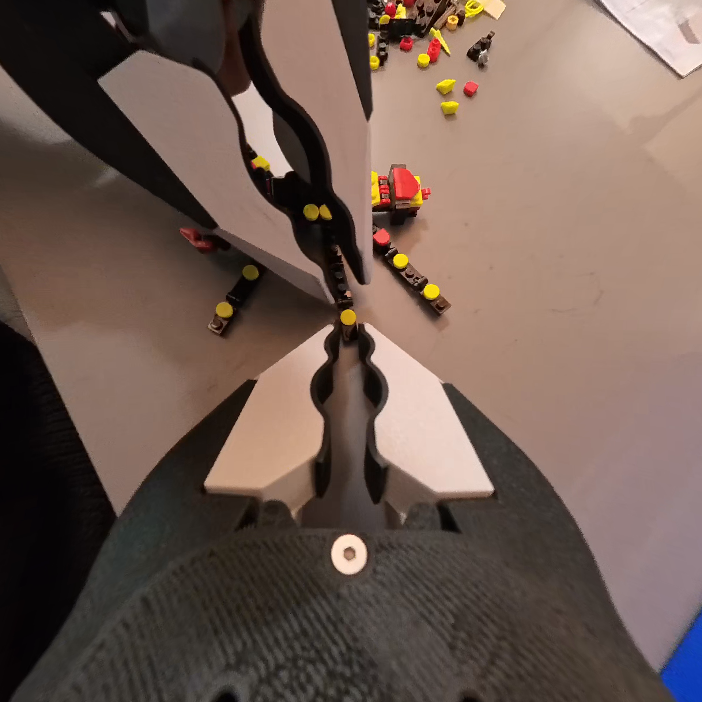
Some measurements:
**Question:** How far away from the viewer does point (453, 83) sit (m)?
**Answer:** approximately 0.193 meters

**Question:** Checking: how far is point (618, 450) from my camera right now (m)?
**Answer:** approximately 0.151 meters

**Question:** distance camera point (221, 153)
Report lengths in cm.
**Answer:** approximately 8.9 centimeters

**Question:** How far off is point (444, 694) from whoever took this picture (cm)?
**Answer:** approximately 3.7 centimeters

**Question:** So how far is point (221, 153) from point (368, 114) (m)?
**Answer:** approximately 0.053 meters

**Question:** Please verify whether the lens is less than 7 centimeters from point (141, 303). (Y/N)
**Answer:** N

